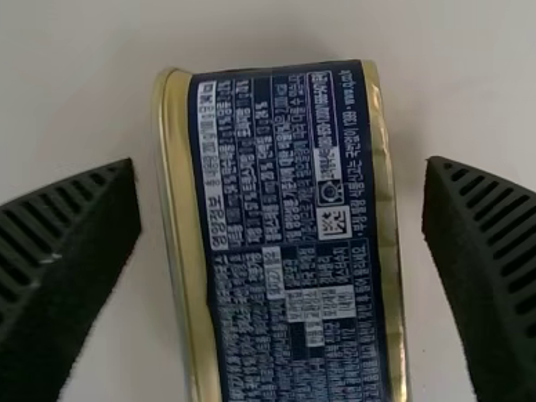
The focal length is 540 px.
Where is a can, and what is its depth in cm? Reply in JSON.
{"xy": [296, 268], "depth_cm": 13.0}
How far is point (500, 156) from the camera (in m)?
0.17
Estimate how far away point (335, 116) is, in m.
0.13
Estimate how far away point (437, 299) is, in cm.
17.9
